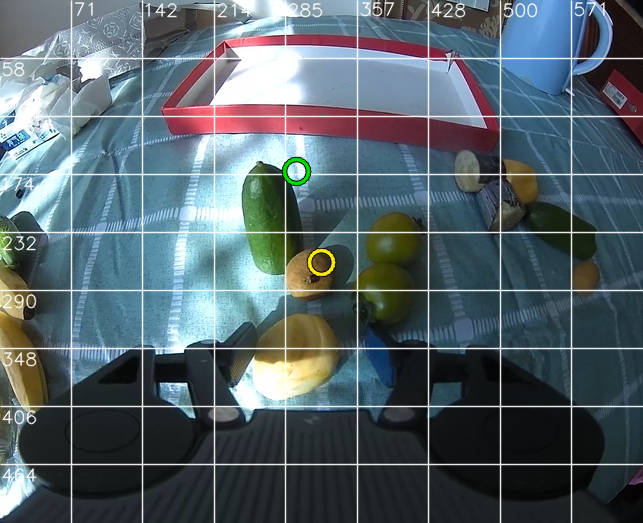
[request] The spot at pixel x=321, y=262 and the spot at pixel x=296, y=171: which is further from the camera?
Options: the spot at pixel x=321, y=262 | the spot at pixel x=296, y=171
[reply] the spot at pixel x=296, y=171
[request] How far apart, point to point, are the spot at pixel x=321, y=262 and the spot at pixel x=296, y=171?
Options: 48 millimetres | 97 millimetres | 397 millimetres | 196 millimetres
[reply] 97 millimetres
